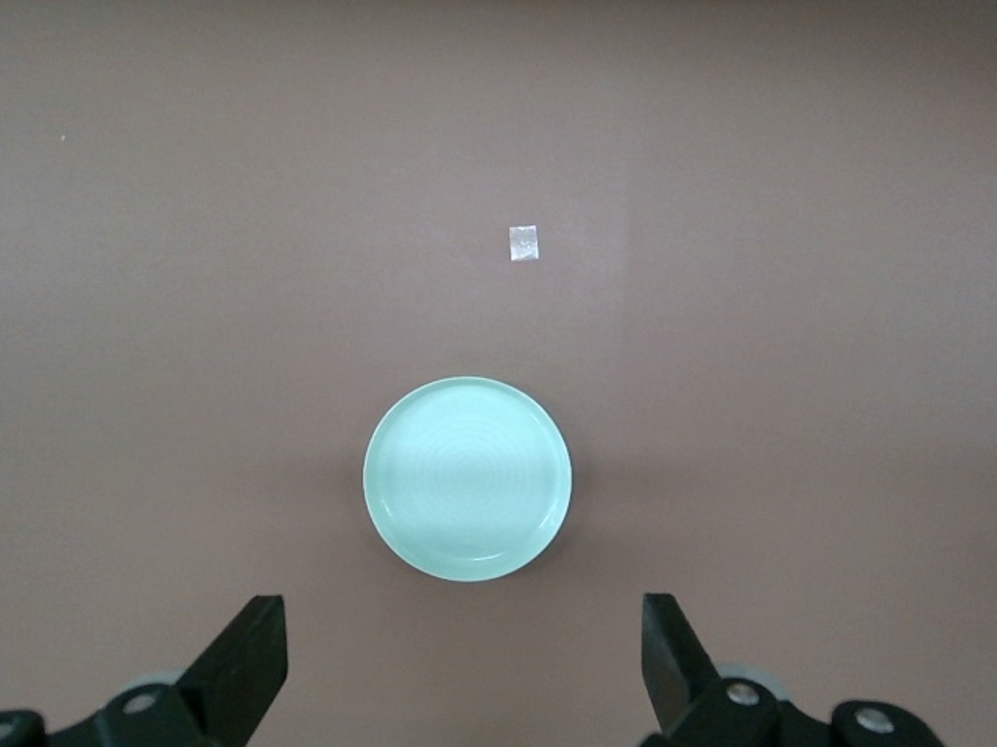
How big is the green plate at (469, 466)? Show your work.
Real size ~ 18.6 cm
Edges: (363, 479), (570, 479)
Size in pixels = 570 - 363 = 207 px
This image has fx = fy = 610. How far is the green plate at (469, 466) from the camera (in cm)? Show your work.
Depth = focal length * real size / size in pixels = 610 * 18.6 / 207 = 54.8 cm
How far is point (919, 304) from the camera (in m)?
0.533
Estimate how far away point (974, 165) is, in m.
0.522
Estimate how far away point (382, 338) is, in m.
0.545
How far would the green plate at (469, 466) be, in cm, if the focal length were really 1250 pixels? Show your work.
Depth = focal length * real size / size in pixels = 1250 * 18.6 / 207 = 112.3 cm
